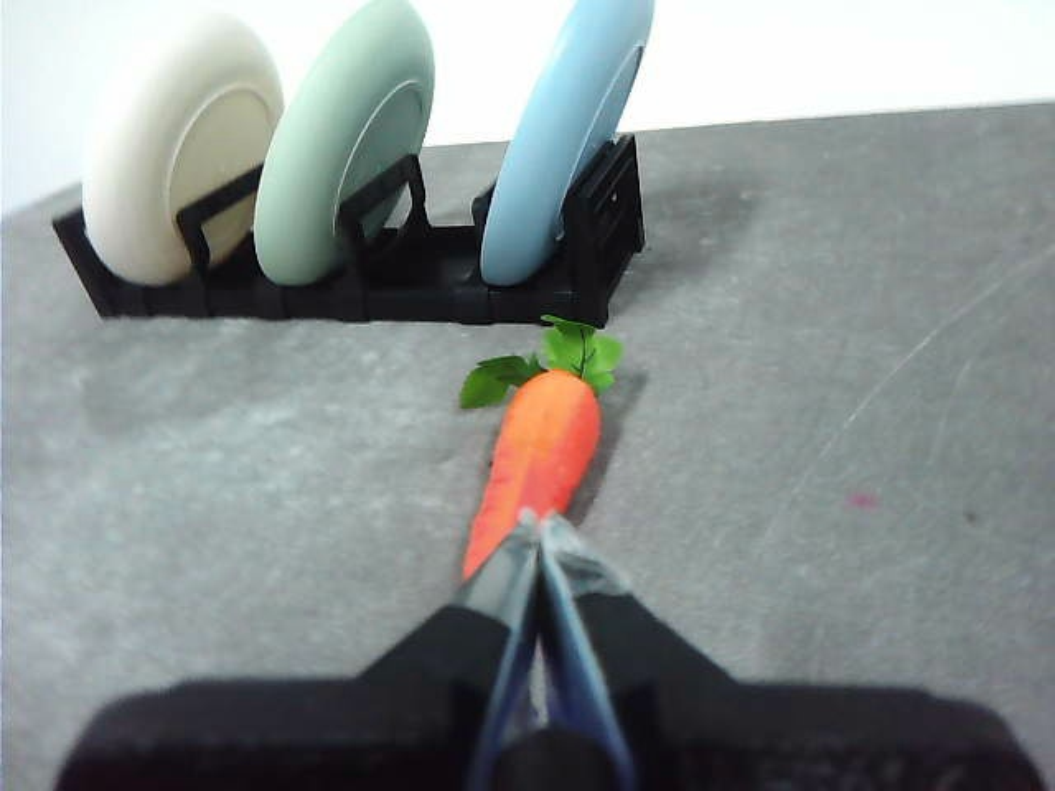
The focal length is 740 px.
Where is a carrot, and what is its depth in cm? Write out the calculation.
Position in the image: (551, 427)
Opposite edges: (492, 467), (574, 492)
Apparent size = sqrt((574 - 492)^2 + (492 - 467)^2) = 86 px
Actual size ≈ 3.5 cm
Depth = focal length * actual size / apparent size = 740 * 3.5 / 86 = 30.1 cm
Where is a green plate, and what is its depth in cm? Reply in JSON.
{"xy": [356, 116], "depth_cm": 41.3}
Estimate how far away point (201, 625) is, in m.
0.298
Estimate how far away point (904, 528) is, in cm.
27.9
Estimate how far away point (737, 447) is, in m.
0.332
